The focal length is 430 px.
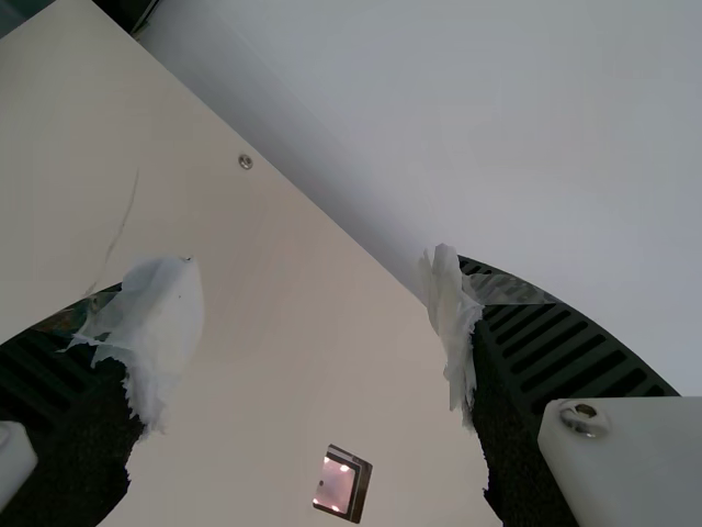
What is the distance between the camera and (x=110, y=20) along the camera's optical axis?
0.30 metres

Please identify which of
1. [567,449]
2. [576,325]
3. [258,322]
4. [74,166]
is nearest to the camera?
[567,449]

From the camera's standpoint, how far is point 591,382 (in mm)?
76

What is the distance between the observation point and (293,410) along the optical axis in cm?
35.2

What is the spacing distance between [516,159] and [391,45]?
0.15 m

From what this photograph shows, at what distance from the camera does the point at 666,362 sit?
0.56 m

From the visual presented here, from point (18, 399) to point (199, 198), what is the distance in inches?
10.45

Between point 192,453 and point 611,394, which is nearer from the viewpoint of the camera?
point 611,394

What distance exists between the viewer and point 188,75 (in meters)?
0.38

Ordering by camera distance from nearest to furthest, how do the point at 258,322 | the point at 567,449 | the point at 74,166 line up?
the point at 567,449
the point at 74,166
the point at 258,322

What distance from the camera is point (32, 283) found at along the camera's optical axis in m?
0.24

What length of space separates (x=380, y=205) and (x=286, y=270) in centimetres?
15.3

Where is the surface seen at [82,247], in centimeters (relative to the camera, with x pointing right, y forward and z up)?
(-16.6, 26.2, 0.6)

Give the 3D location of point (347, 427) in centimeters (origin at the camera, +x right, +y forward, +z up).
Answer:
(-0.4, 39.0, -15.6)

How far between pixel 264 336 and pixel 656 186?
1.182ft

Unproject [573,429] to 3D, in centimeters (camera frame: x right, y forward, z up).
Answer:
(3.4, 6.4, -2.6)

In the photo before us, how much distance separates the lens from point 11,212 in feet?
0.79

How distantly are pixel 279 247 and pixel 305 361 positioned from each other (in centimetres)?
10.1

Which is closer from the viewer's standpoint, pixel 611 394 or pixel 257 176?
pixel 611 394

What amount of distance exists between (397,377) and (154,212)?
0.29 m

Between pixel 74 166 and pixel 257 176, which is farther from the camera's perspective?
pixel 257 176

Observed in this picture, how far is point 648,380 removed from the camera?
0.248 ft

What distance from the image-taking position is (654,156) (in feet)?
1.15
